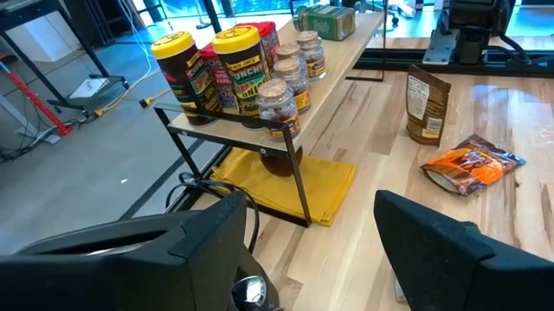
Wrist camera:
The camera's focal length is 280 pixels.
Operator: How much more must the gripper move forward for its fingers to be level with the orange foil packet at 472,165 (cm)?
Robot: around 27.4 cm
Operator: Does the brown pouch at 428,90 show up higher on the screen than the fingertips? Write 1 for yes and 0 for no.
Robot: 1
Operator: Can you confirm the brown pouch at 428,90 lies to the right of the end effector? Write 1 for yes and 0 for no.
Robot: 1
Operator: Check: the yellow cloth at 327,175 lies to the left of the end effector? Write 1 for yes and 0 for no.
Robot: 0
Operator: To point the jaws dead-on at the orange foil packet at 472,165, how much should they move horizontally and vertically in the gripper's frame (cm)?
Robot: right 26.4 cm; down 8.9 cm
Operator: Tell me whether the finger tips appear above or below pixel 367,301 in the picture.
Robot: above
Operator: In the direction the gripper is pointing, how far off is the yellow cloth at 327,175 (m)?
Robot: around 0.316 m
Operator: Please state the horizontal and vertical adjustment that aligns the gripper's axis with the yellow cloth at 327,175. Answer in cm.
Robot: right 6.5 cm; down 12.4 cm
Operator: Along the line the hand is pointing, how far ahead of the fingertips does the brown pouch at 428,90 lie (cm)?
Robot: around 31.8 cm
